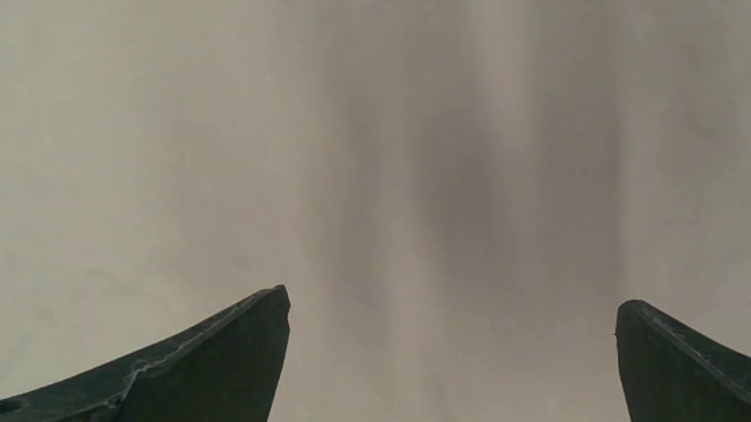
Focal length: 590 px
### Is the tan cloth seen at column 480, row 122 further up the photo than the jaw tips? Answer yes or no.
yes

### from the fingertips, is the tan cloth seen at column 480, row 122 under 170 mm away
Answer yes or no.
yes

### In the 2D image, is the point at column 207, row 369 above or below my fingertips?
below

